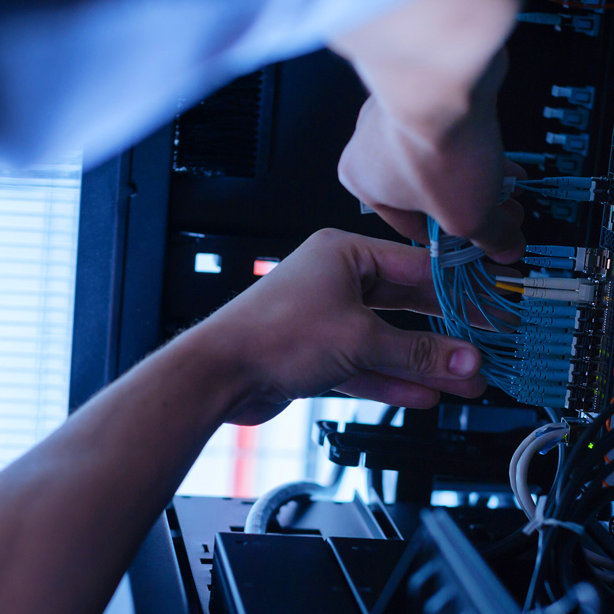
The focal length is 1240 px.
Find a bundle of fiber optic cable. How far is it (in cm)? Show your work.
Pixel: (506, 322)
Edges: (428, 226), (570, 379)
Size in the image = sqrt((570 - 428)^2 + (379 - 226)^2) = 209 px
Real size ≈ 12.0 cm
Depth = focal length * real size / size in the image = 1240 * 12.0 / 209 = 71.2 cm
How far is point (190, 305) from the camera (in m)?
0.805
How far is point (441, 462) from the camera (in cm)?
80.0
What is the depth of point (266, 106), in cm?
78.9
